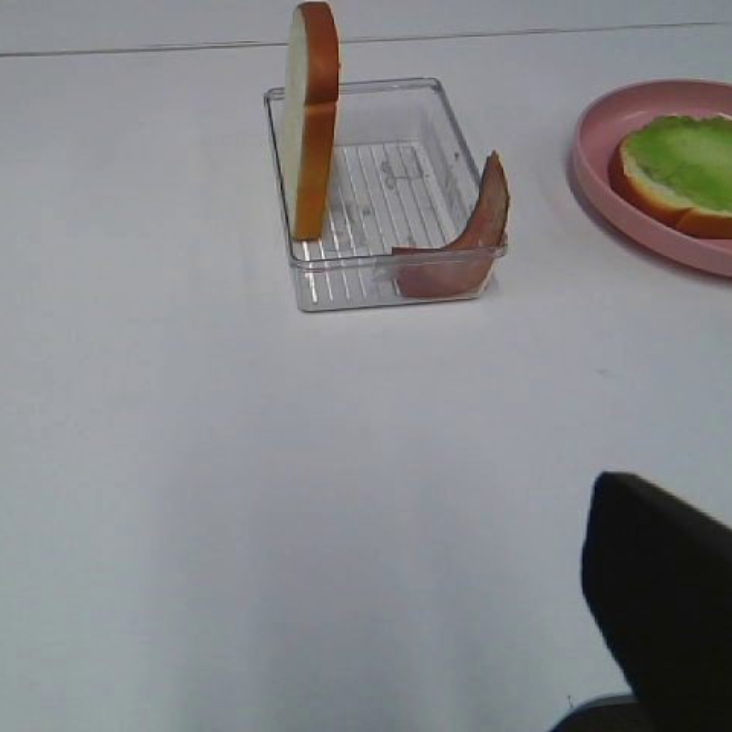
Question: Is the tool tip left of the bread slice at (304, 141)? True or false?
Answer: true

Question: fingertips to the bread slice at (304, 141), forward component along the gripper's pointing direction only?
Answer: 377 millimeters

